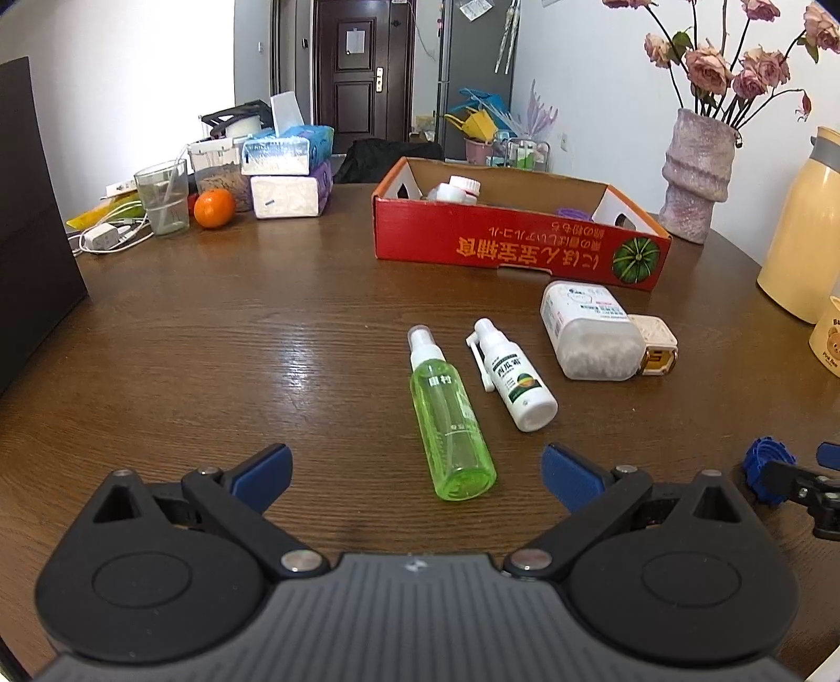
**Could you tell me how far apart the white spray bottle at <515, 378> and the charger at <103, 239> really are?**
615 millimetres.

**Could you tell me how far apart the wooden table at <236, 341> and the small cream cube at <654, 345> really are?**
333 millimetres.

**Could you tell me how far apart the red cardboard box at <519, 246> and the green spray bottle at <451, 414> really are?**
243 millimetres.

